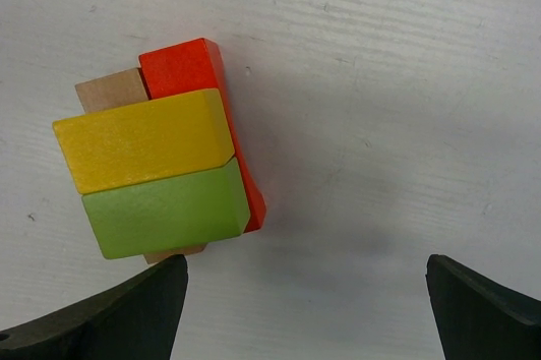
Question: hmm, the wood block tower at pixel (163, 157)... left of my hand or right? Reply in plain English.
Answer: The wood block tower at pixel (163, 157)? left.

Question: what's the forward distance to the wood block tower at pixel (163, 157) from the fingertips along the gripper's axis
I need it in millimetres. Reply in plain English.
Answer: 12 mm forward.

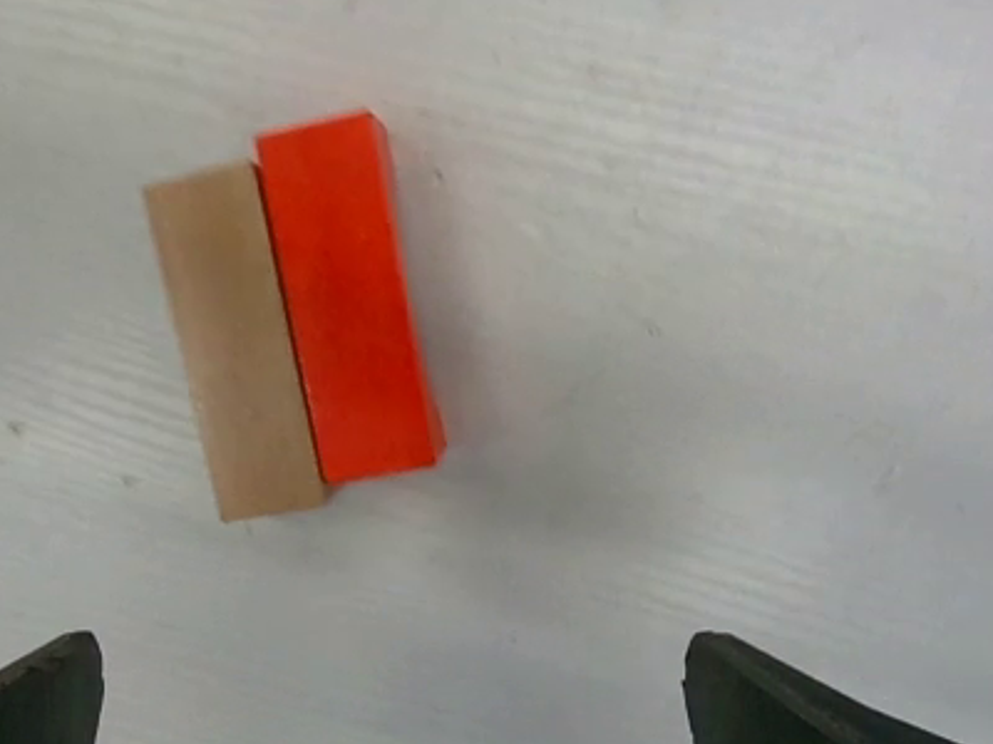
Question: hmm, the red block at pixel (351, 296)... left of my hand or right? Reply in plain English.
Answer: The red block at pixel (351, 296)? left.

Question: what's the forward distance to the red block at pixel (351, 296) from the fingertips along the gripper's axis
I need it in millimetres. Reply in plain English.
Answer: 83 mm forward.

